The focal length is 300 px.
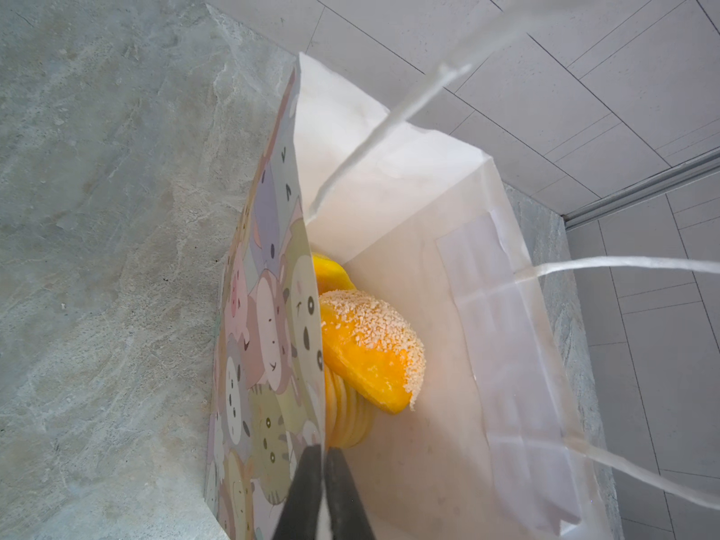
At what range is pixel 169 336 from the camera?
284 mm

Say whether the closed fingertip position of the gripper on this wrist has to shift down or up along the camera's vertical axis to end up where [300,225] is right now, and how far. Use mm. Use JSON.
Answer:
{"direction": "up", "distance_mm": 69}

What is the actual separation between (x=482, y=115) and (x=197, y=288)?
0.636 m

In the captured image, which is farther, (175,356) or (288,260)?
(175,356)

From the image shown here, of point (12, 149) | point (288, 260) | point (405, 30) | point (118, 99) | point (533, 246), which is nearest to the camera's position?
point (288, 260)

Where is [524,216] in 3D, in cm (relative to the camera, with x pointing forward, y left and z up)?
(76.5, -37.3, 11.3)

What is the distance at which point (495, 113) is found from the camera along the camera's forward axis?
26.23 inches

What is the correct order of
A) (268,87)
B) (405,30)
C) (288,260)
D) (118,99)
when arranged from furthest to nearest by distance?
1. (405,30)
2. (268,87)
3. (118,99)
4. (288,260)

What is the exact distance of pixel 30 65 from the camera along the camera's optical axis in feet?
0.929

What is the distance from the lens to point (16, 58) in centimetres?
27.8

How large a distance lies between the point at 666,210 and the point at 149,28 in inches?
43.15

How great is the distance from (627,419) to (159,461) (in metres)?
0.926

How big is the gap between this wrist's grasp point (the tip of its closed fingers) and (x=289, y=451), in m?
0.016

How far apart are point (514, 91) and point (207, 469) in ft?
2.441

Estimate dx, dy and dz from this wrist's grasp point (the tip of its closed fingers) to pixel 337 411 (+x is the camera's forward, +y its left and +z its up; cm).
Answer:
(12.9, 0.4, -4.4)

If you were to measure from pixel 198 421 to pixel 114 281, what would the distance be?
0.157 m

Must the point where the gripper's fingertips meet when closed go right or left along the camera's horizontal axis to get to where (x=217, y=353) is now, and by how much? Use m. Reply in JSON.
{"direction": "left", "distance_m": 0.116}

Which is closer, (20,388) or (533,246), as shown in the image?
(20,388)

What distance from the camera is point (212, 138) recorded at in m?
0.375

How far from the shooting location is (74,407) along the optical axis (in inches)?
8.95

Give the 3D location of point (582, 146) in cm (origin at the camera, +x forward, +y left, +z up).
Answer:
(72.1, -46.4, 24.2)

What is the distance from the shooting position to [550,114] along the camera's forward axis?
662mm

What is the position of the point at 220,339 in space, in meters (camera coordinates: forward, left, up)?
(0.249, 0.124, -0.057)

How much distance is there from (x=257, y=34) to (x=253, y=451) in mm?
554

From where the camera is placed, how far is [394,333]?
0.236 meters

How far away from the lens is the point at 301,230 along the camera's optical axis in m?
0.104
